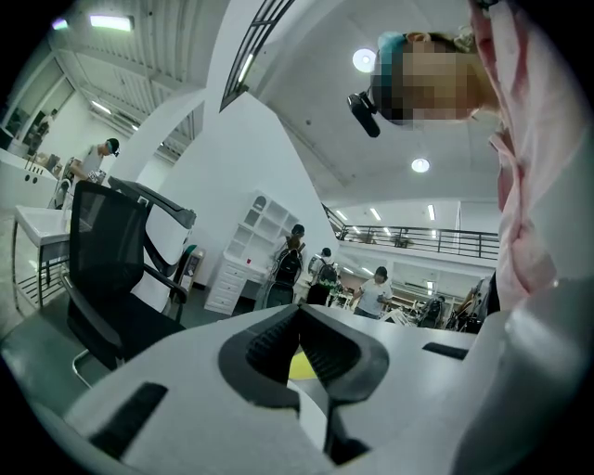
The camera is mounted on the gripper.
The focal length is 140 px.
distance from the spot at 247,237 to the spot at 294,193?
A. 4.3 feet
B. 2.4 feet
A
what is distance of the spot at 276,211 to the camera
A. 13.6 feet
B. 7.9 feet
B
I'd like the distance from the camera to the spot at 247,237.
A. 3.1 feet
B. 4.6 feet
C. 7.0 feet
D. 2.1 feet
C
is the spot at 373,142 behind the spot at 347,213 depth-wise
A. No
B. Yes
A
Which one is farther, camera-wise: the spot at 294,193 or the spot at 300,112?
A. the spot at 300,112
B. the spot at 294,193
A
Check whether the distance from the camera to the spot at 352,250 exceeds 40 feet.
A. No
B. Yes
A
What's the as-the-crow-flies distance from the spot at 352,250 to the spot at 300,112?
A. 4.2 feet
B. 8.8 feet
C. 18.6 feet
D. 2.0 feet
C
